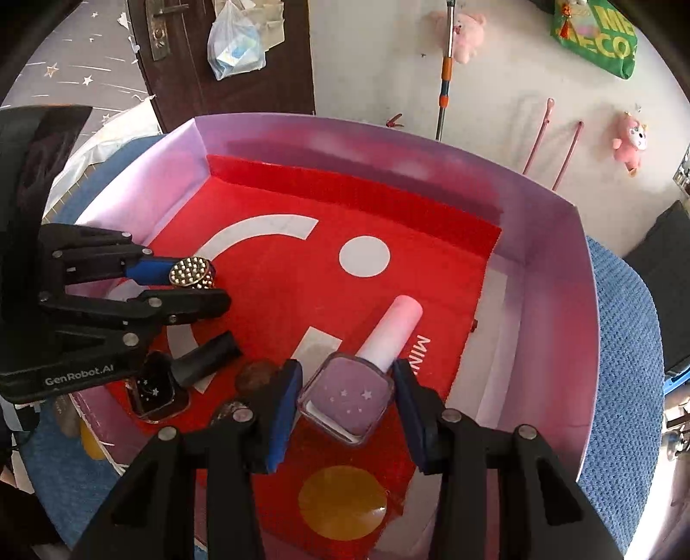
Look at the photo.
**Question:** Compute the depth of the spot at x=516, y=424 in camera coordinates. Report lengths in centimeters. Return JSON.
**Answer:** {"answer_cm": 10.0}

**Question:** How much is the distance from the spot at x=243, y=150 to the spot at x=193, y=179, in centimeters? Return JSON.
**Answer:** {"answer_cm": 6.8}

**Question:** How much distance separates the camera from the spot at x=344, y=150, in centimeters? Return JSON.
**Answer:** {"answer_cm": 15.6}

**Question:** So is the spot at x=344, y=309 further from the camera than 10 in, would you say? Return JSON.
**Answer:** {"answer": false}

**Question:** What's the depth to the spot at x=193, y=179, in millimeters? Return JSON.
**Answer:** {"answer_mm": 213}

